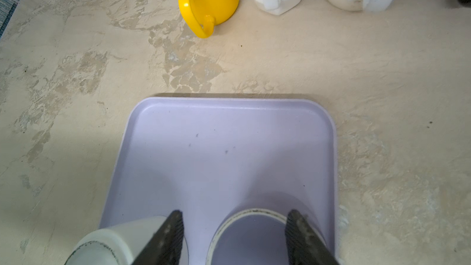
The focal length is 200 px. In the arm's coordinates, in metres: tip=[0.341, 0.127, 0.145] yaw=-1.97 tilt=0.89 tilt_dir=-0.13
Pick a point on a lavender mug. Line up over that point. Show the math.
Lavender mug: at (249, 249)
Spot straight below the gripper: (251, 216)
Gap right in the image ≈ -0.004 m
Gap up in the image ≈ -0.019 m
Image right, in the arm's axes = (cos(yaw), sin(yaw)) = (cos(-1.97), sin(-1.97)) = (-0.389, -0.921)
Image up, in the arm's axes = (-sin(yaw), cos(yaw)) = (0.921, -0.389)
Move = gap right × image right + gap up × image up = -0.004 × (-0.389, -0.921) + (-0.019) × (0.921, -0.389) = (-0.016, 0.011) m
Target = tip + move = (0.341, 0.127) + (-0.016, 0.011) = (0.325, 0.138) m
Length of the move = √((-0.016)² + 0.011²) = 0.019 m
Lined up before the move (within 0.02 m)? 0.019 < 0.02, so yes
